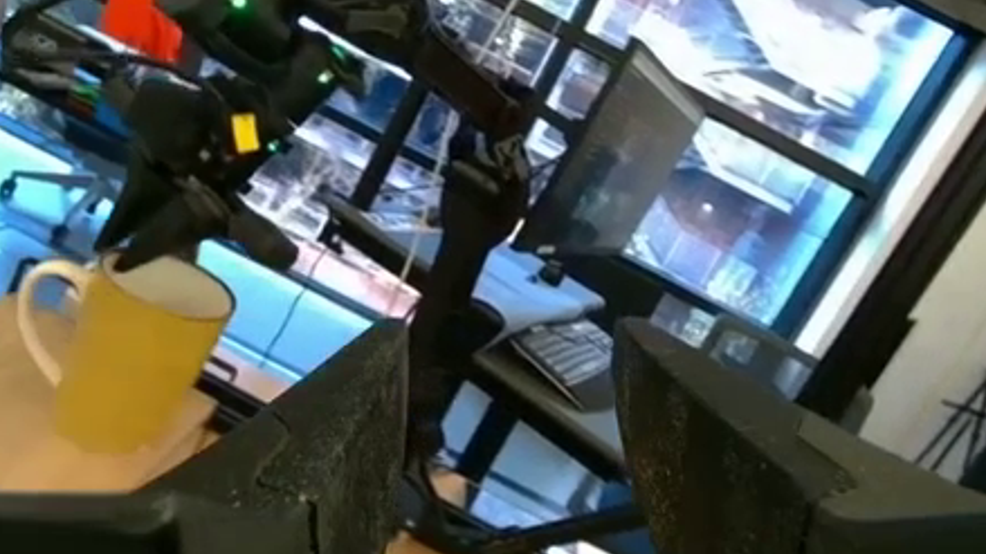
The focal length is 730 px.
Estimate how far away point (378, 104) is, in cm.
348.0
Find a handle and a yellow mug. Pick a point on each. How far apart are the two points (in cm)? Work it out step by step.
Handle: at (52, 371), depth: about 53.0 cm
Yellow mug: at (156, 310), depth: about 46.5 cm
Difference in the image plane: about 11.5 cm
Depth difference = 53.0 - 46.5 = 6.5 cm
Total distance = sqrt(difference in the image plane^2 + depth difference^2) = sqrt(11.5^2 + 6.5^2) = 13.2 cm
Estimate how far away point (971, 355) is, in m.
3.172
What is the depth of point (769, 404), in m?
0.076
